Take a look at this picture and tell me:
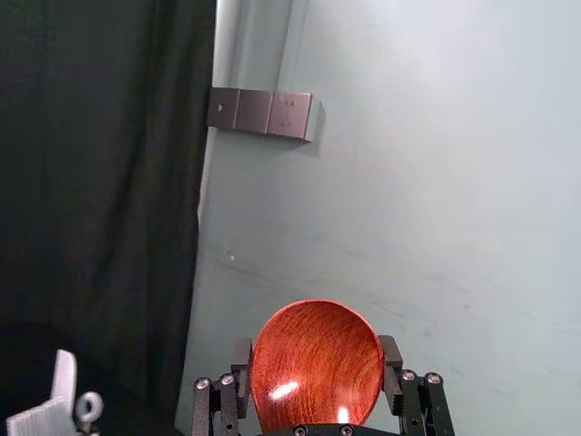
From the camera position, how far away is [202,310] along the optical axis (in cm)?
90.1

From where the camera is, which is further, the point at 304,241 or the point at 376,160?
the point at 304,241

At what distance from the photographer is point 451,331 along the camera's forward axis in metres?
0.604

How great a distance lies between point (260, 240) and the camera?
799 mm

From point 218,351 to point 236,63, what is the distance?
0.683m

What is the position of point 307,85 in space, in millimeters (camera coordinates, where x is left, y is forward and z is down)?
(-35, 714, -267)

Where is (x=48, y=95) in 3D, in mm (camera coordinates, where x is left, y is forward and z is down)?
(443, 649, -226)

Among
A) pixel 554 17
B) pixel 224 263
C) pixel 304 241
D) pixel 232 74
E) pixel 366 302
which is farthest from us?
pixel 224 263

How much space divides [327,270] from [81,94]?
0.589m

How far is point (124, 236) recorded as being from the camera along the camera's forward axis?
2.663ft

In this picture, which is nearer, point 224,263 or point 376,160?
point 376,160

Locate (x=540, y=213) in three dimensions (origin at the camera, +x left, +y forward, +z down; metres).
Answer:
(-0.375, 0.529, -0.009)

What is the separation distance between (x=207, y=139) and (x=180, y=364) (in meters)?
0.585

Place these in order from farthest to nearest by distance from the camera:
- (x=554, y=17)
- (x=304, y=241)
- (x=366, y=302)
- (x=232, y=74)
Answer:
(x=232, y=74)
(x=304, y=241)
(x=366, y=302)
(x=554, y=17)

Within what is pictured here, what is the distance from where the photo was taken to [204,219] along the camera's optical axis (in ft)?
2.910

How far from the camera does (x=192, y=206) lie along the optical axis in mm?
863

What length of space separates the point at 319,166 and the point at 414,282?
283 millimetres

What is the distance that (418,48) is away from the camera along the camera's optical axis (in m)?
0.601

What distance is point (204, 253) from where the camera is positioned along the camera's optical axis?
89.0cm

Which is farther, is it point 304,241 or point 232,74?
point 232,74

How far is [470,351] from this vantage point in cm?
59.0

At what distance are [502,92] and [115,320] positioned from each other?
0.914 meters

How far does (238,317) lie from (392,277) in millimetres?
383
